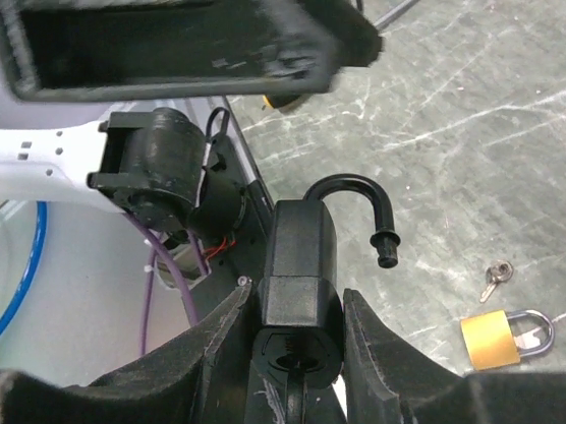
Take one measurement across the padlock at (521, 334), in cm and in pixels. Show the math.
Real size ~ 5.9 cm
Opposite edges: (466, 345), (553, 328)
Size in pixels = sqrt((553 - 466)**2 + (345 - 328)**2) = 89 px
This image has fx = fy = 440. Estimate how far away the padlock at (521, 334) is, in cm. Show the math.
Distance from the camera = focal length * real size / size in pixels = 440 * 5.9 / 89 = 29.2 cm
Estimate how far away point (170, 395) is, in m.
0.064
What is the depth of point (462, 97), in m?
0.379
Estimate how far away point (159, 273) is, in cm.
47.6
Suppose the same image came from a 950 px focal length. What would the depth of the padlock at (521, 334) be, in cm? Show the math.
Distance from the camera = focal length * real size / size in pixels = 950 * 5.9 / 89 = 63.0 cm
